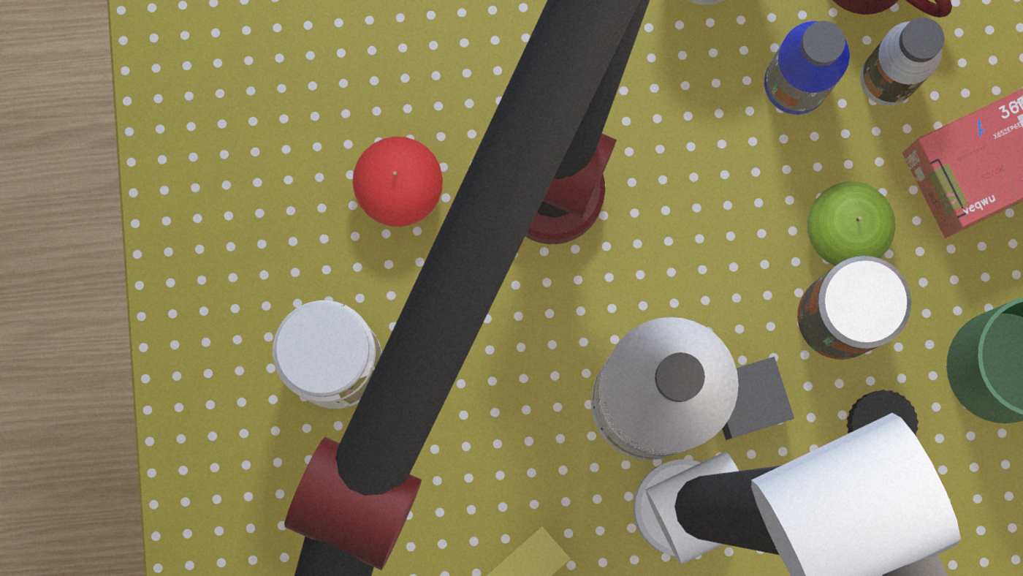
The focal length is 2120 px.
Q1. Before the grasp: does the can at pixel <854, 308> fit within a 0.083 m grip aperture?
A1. yes

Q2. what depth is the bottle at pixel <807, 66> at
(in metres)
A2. about 1.53 m

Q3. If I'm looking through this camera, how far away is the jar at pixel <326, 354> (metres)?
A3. about 1.49 m

